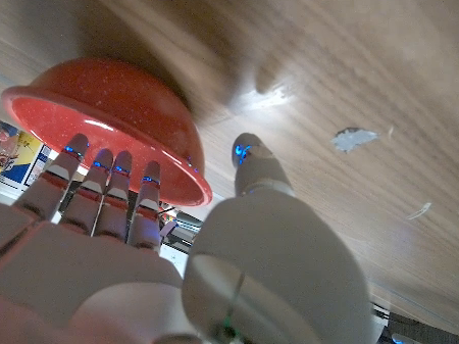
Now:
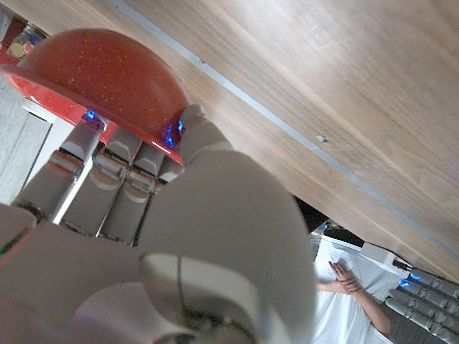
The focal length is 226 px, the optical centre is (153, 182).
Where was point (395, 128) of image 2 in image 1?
[329, 220]
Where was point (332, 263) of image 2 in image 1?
hidden
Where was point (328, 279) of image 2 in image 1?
hidden
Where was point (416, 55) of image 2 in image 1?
[324, 183]
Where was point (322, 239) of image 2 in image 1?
hidden
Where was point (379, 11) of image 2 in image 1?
[288, 158]
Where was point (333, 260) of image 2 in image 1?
hidden
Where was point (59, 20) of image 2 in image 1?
hidden
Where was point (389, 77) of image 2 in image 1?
[311, 191]
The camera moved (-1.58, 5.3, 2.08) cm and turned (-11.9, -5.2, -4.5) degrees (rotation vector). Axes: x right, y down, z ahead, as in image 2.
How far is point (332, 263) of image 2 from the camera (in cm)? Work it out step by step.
In image 1: hidden, so can't triangulate
Depth by eye ~ 157.9 cm
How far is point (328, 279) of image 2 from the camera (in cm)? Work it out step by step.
In image 1: hidden, so can't triangulate
Depth by eye ~ 159.3 cm
